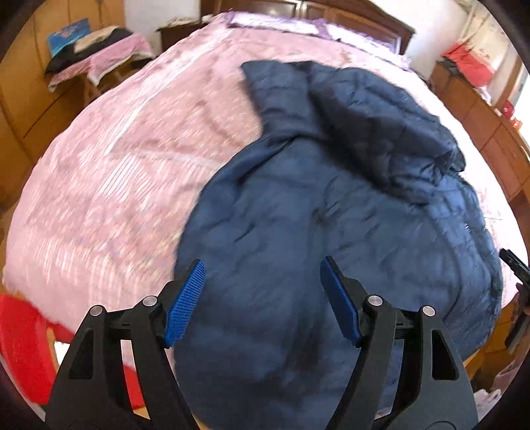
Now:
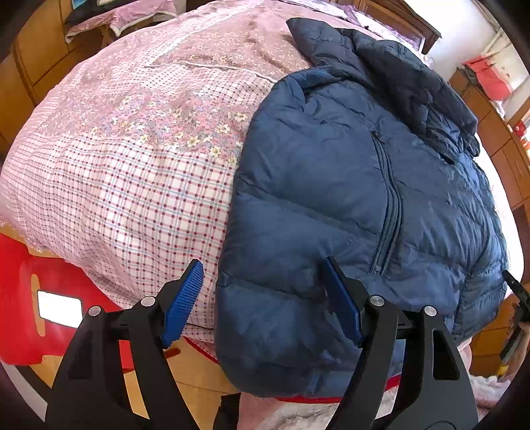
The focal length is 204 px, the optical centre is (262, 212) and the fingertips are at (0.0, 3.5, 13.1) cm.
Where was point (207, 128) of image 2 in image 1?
[148, 250]
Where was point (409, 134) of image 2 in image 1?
[366, 194]
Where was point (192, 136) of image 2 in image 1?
[140, 259]
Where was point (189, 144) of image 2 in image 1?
[139, 265]
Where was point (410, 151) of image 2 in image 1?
[358, 226]
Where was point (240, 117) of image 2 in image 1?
[175, 234]
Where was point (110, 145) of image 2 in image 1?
[86, 260]
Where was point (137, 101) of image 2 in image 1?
[98, 214]
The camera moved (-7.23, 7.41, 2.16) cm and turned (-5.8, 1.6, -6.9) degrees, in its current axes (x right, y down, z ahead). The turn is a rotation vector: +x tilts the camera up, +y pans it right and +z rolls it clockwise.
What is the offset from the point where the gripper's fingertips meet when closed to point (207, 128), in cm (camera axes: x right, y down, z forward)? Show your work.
In image 1: (148, 250)
Lens distortion: too large to triangulate
Estimated depth ≈ 15.2 cm
Right of the camera ≈ -4.5 cm
Down from the camera ≈ -6.9 cm
Offset = (right, down, depth) - fingertips = (-4.5, -6.9, 15.2) - (0.0, 3.5, 13.1) = (-4.5, -10.4, 2.1) cm
Would closing now pinch that exact spot? no
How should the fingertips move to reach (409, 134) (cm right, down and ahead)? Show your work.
In image 1: (366, 194)
Lens distortion: too large to triangulate
Estimated depth ≈ 19.7 cm
Right of the camera ≈ 19.0 cm
Down from the camera ≈ -10.1 cm
Offset = (right, down, depth) - fingertips = (19.0, -10.1, 19.7) - (0.0, 3.5, 13.1) = (19.0, -13.6, 6.6) cm
Would closing now pinch that exact spot? no
